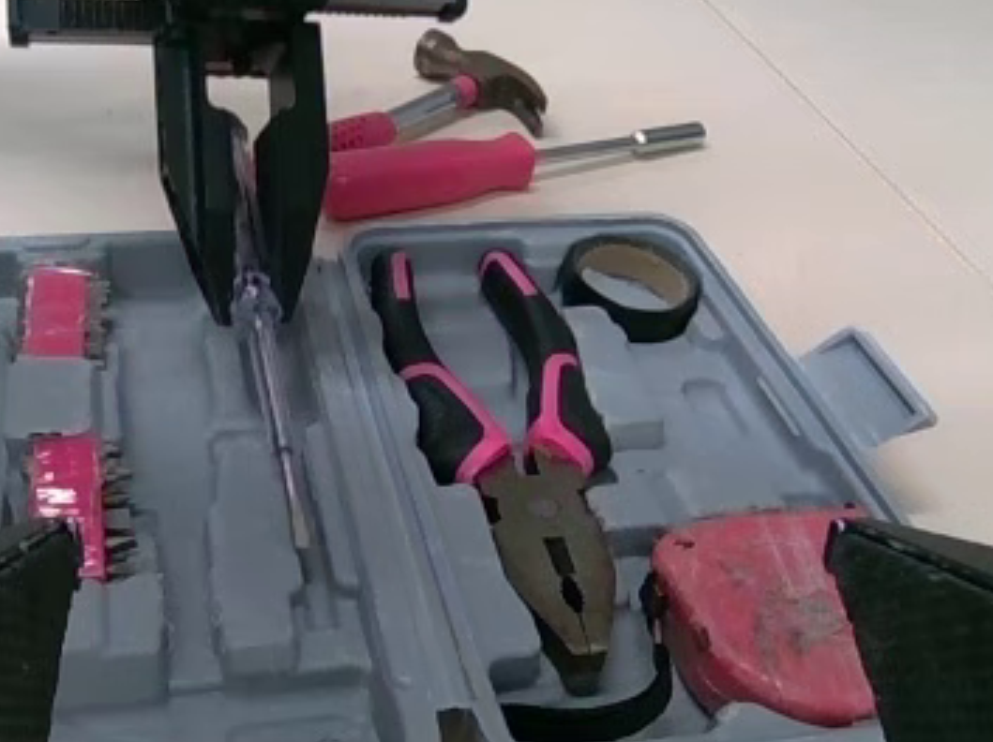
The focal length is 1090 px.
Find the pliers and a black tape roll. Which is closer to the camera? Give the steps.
Pliers: at (549, 541), depth ≈ 25.9 cm
Black tape roll: at (662, 274), depth ≈ 34.7 cm
Comparison: 25.9 < 34.7
Answer: pliers
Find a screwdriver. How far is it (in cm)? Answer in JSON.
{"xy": [420, 175], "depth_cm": 39.0}
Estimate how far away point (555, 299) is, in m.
0.350
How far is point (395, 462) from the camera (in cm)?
27.4
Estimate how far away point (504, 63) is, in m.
0.460
